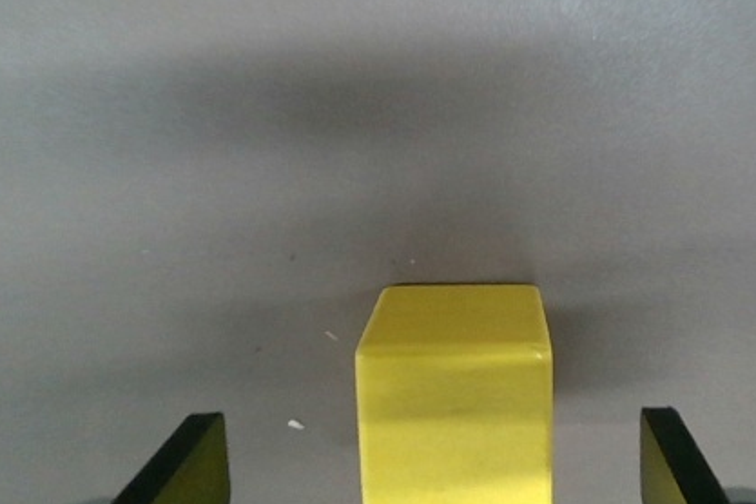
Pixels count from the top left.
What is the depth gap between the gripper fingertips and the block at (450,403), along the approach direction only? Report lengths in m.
0.015
